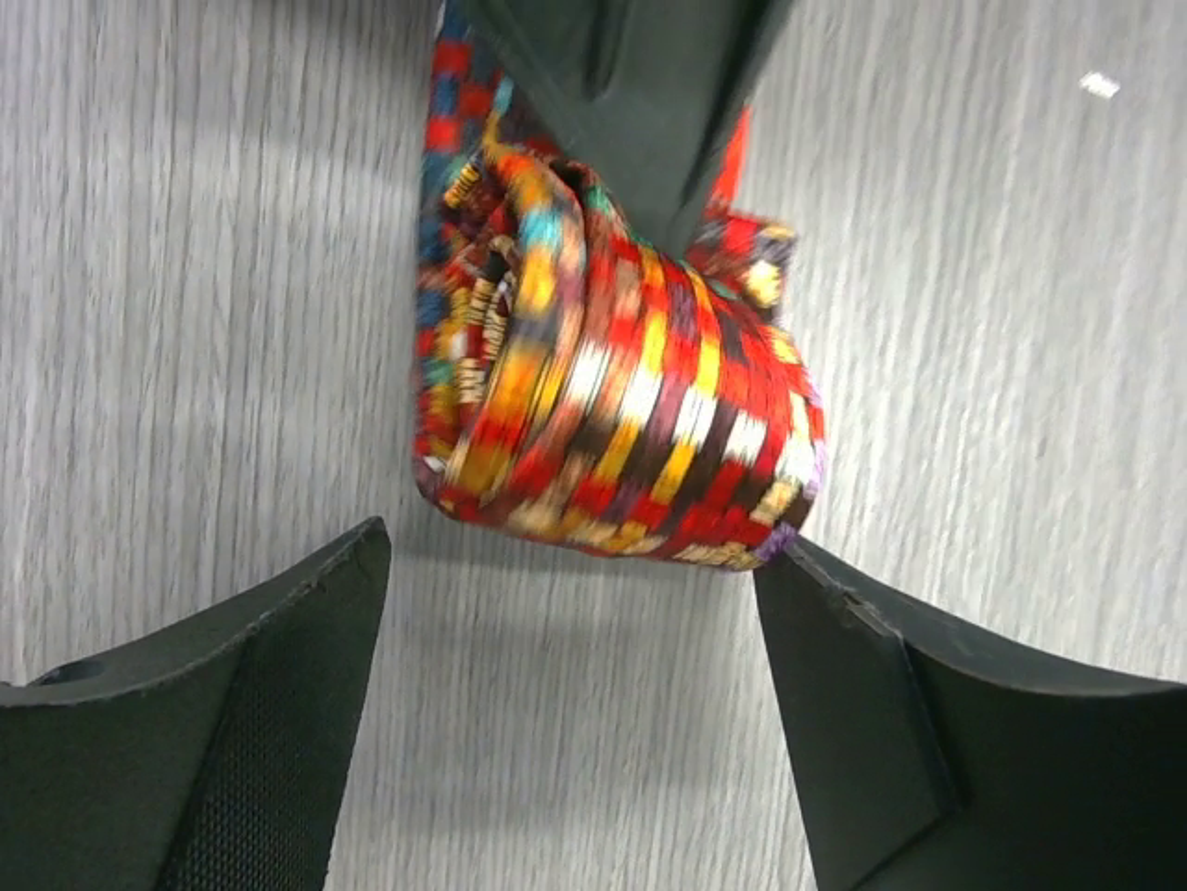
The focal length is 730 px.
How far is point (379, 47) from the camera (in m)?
0.146
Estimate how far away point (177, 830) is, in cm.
6.9
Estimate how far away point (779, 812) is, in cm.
17.4
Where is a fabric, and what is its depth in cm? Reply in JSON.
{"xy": [620, 403], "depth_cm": 10.6}
